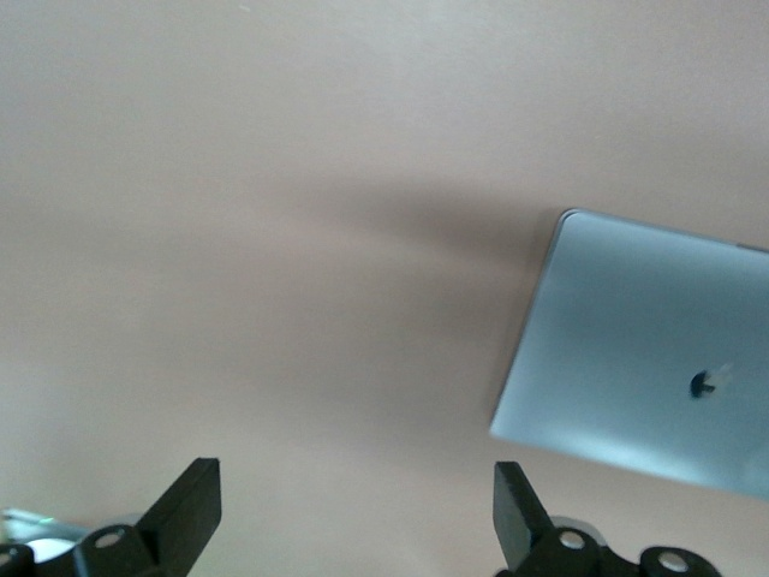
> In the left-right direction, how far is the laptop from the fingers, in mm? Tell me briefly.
For the laptop: 214mm right.
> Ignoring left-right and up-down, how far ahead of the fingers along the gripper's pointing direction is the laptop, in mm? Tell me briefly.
Looks like 211mm.
